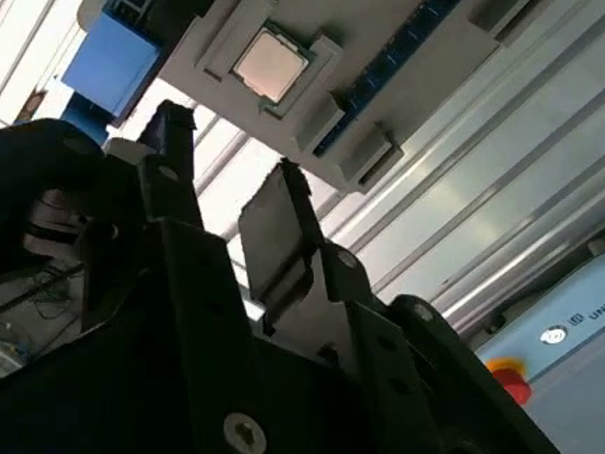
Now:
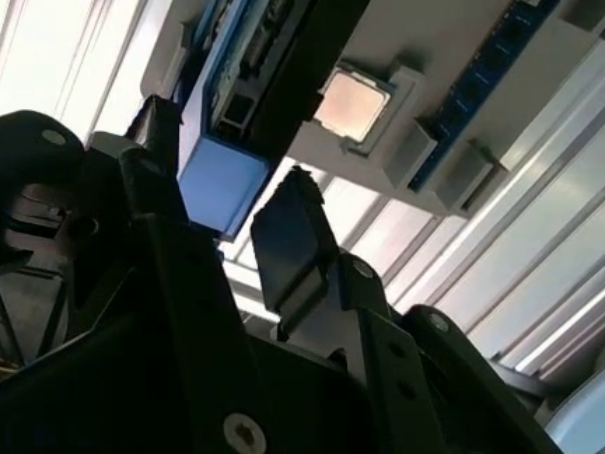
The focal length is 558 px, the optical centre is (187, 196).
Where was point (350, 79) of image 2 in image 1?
[275, 40]
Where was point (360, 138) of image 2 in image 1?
[276, 99]
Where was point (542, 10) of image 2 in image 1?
[449, 3]
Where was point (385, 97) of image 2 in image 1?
[304, 63]
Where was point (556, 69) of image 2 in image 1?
[459, 67]
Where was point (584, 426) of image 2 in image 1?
hidden
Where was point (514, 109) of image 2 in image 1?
[419, 99]
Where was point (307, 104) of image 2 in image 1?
[203, 0]
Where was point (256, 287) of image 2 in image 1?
hidden
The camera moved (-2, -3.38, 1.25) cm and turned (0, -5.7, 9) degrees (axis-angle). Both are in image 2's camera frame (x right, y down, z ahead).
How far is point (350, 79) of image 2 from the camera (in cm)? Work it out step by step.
Same point in image 1: (275, 40)
Lens distortion: small
With the camera's turn undone = (275, 40) rotated by (0, 5.7, -9) degrees = (307, 21)
Disparity in y = 21 - 79 = -58 px
Pixels from centre = 21 - 196 = -175 px
Depth = (focal length * move down - pixels from centre * move ahead) / disparity = (558 * (-3.38) - (-175) * 1.25) / (-58) = (-1886.04 - (-218.75)) / (-58) = -1667.29 / (-58) = 28.7 cm
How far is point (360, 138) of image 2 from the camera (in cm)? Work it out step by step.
Same point in image 1: (276, 99)
Lens distortion: small
With the camera's turn undone = (276, 99) rotated by (0, 5.7, -9) degrees = (317, 80)
Disparity in y = 80 - 138 = -58 px
Pixels from centre = 80 - 196 = -116 px
Depth = (focal length * move down - pixels from centre * move ahead) / disparity = (558 * (-3.38) - (-116) * 1.25) / (-58) = (-1886.04 - (-145)) / (-58) = -1741.04 / (-58) = 30.0 cm
